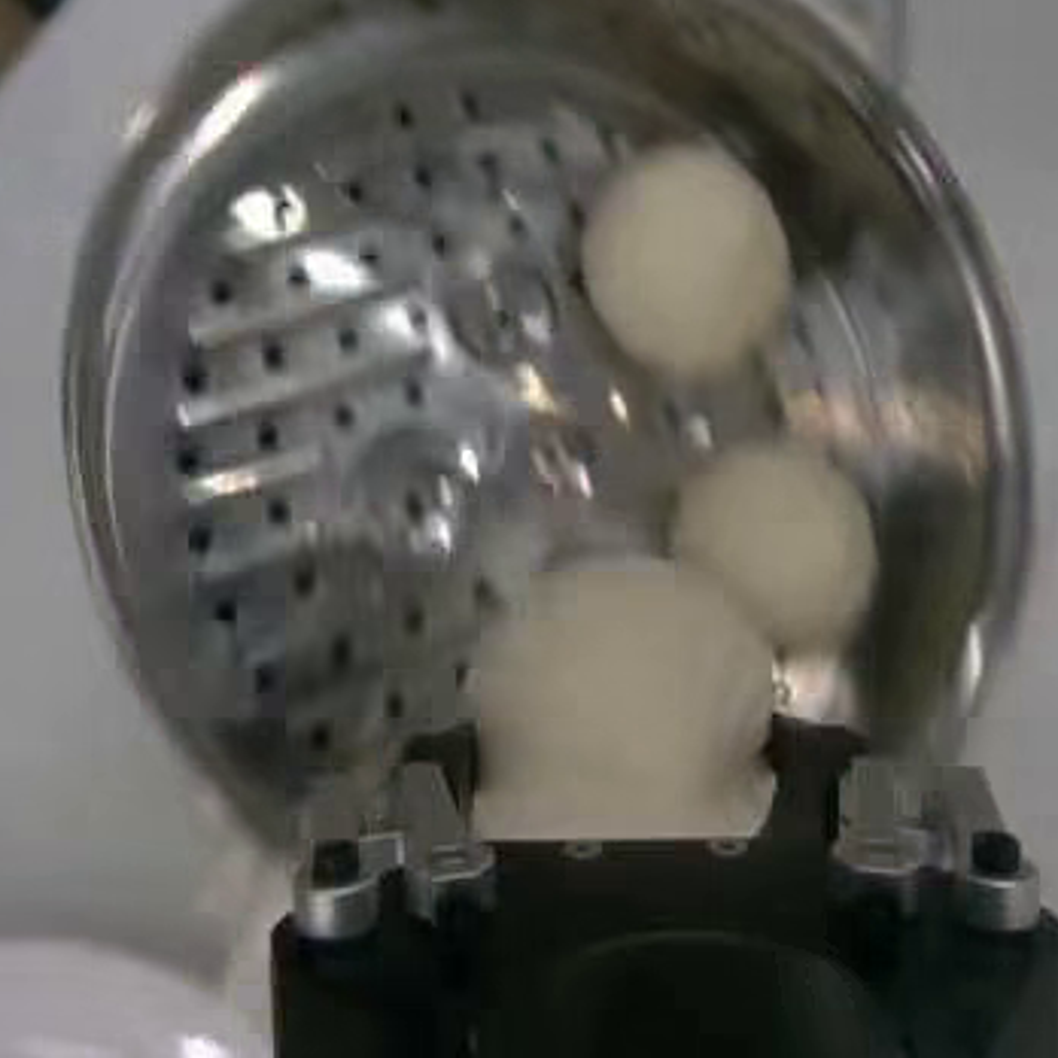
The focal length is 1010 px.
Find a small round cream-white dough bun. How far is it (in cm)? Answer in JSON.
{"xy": [688, 272], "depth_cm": 33.1}
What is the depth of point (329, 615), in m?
0.31
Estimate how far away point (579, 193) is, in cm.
35.6
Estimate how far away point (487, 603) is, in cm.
33.4
